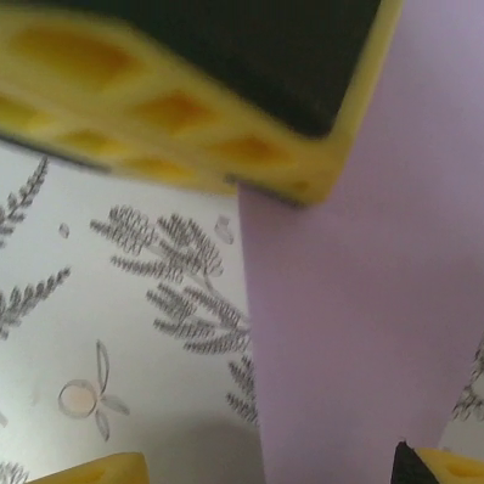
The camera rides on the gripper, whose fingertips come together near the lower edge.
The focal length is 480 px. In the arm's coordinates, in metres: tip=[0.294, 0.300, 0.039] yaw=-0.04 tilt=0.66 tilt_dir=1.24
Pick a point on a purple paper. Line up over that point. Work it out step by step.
Purple paper: at (372, 285)
Spot straight below the gripper: (252, 454)
Offset right in the picture: about 0.033 m
Offset up in the picture: about 0.043 m
Picture right, in the arm's axes = (cos(yaw), sin(yaw)) = (cos(-0.04), sin(-0.04)) = (0.999, -0.040)
Picture up, in the arm's axes = (-sin(yaw), cos(yaw)) = (0.040, 0.999)
Move = offset right * picture right + offset up * picture up = 0.033 * (0.999, -0.040) + 0.043 * (0.040, 0.999) = (0.035, 0.042) m
New position = tip + move = (0.294, 0.300) + (0.035, 0.042) = (0.329, 0.342) m
Length of the move = sqrt(0.035^2 + 0.042^2) = 0.055 m
Lined up before the move (within 0.02 m)? 0.055 >= 0.02, so no
